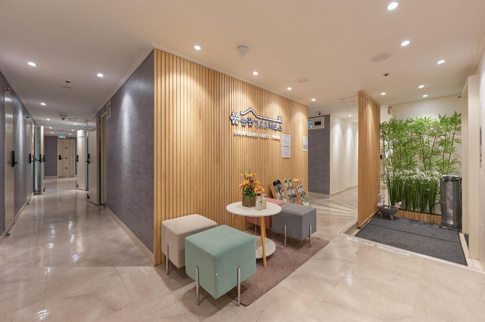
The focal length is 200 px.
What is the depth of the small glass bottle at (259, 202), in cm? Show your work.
Edge pixels: (259, 193), (258, 210)
Physical size ≈ 26.3 cm
Apparent size = sqrt((259 - 258)^2 + (210 - 193)^2) = 17 px
Distance from the camera = focal length * physical size / apparent size = 200 * 26.3 / 17 = 309.4 cm
